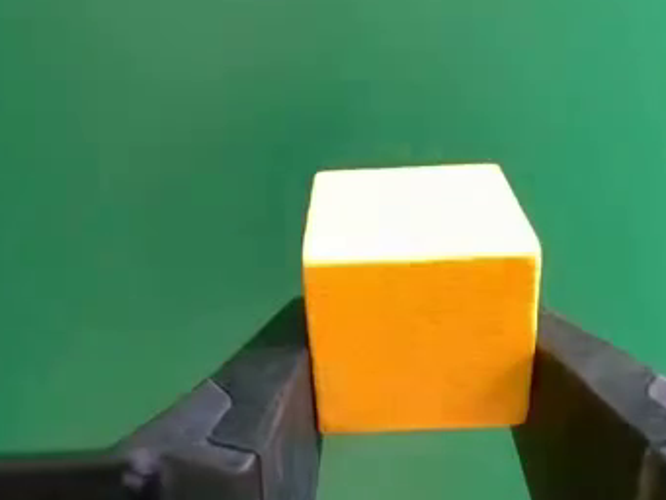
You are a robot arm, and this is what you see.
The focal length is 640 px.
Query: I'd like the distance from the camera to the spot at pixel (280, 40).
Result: 121 mm
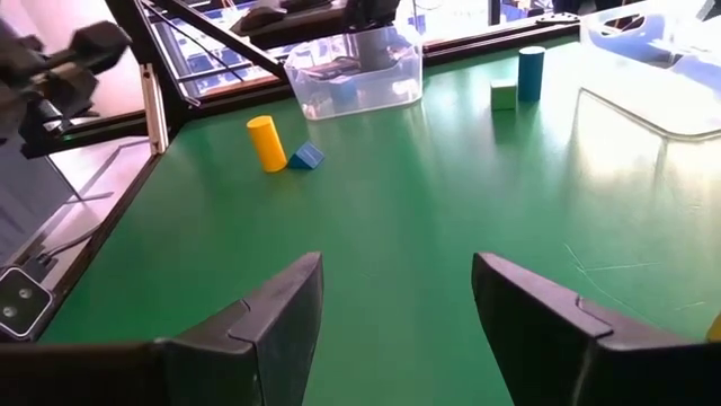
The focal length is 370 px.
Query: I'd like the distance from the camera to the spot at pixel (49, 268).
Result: 341 mm
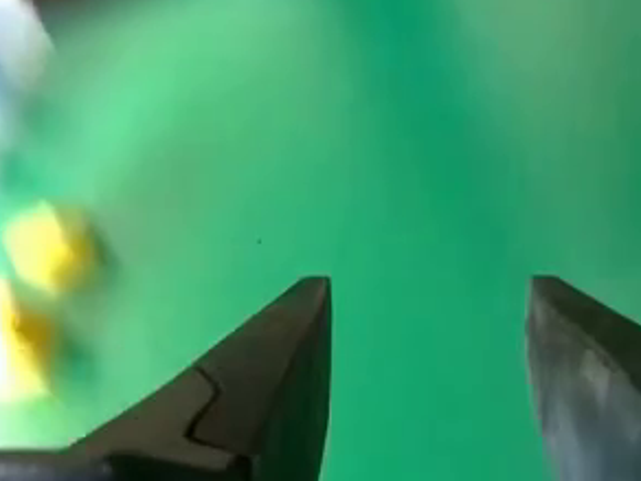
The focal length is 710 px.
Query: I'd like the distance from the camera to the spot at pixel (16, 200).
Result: 453 mm
